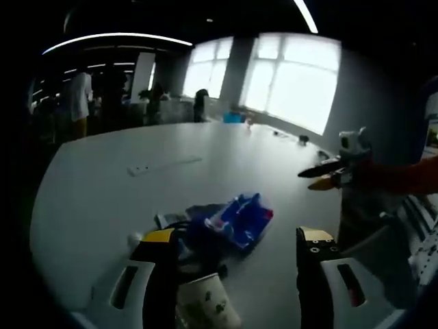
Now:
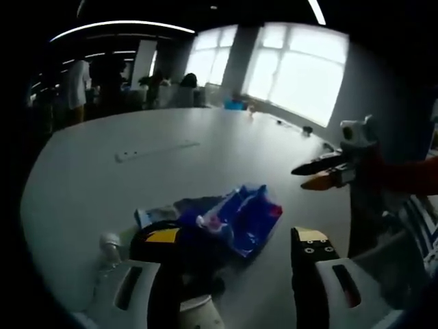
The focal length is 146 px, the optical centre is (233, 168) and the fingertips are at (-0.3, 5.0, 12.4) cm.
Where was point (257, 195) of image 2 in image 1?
[252, 201]
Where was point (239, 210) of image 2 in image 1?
[237, 212]
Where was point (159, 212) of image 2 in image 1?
[174, 216]
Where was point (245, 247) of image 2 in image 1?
[243, 241]
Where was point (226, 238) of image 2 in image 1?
[228, 234]
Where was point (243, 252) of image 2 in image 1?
[241, 245]
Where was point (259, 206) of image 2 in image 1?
[254, 210]
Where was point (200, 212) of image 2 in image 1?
[207, 216]
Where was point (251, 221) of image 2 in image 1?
[247, 222]
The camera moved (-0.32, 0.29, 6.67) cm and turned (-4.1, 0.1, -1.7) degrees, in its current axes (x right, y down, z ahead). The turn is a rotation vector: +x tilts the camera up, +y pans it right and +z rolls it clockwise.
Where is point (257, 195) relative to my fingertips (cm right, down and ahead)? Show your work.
Match in image 1: (252, 201)
Lens distortion: small
Without the rotation = (252, 201) rotated by (4.1, -0.1, 1.7) degrees = (251, 191)
Disparity in x = 251 - 257 = -6 px, too small to triangulate
Estimated depth ≈ 26.2 cm
Right of the camera ≈ 4.5 cm
Down from the camera ≈ 4.9 cm
Offset = (right, down, depth) - fingertips = (4.5, 4.9, 26.2) - (-0.3, 5.0, 12.4) = (4.8, -0.1, 13.8) cm
Is that point where the fingertips would close? no
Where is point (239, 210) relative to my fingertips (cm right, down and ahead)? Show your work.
Match in image 1: (237, 212)
Lens distortion: small
Without the rotation = (237, 212) rotated by (4.1, -0.1, 1.7) degrees = (236, 201)
Disparity in y = 201 - 210 = -9 px, too small to triangulate
Estimated depth ≈ 21.8 cm
Right of the camera = (x - centre x) · depth / focal length = (239 - 233) · 21.8 / 146 = 0.9 cm
Down from the camera = (y - centre y) · depth / focal length = (210 - 168) · 21.8 / 146 = 6.3 cm
Offset = (right, down, depth) - fingertips = (0.9, 6.3, 21.8) - (-0.3, 5.0, 12.4) = (1.2, 1.3, 9.4) cm
Is that point where the fingertips would close? no
